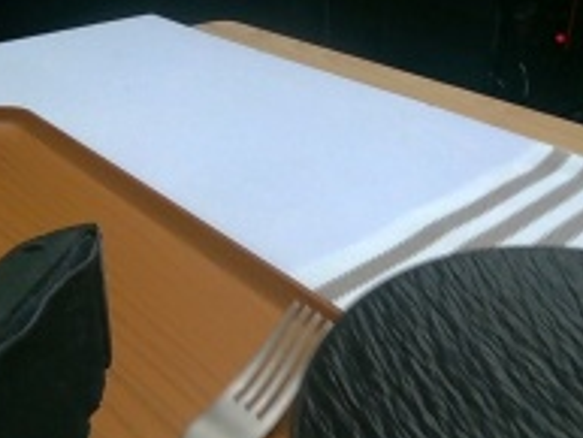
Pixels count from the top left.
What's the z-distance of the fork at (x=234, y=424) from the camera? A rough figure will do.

About 22 centimeters from the camera.

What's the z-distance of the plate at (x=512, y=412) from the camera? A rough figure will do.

About 21 centimeters from the camera.

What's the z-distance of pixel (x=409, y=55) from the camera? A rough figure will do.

About 197 centimeters from the camera.

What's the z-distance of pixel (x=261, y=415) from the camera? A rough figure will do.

About 23 centimeters from the camera.

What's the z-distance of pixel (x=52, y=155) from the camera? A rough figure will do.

About 41 centimeters from the camera.

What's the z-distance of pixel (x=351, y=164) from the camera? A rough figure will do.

About 41 centimeters from the camera.

